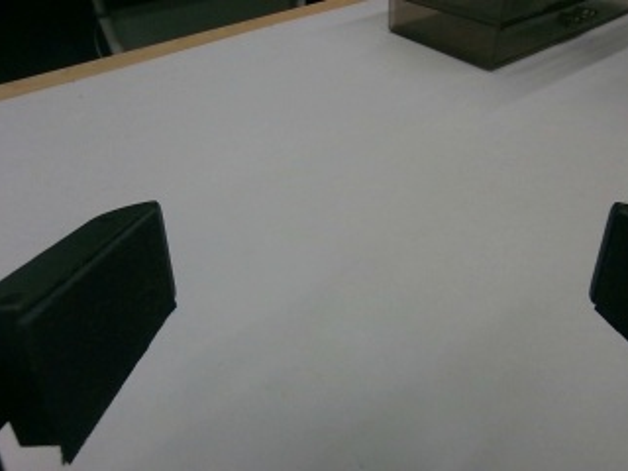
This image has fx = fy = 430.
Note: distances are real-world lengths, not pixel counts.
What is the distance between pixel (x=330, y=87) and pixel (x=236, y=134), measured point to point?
0.096 m
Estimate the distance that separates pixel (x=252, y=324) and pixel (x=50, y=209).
0.157 m
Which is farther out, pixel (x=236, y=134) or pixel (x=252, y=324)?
pixel (x=236, y=134)
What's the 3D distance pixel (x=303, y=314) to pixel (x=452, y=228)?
0.092 m
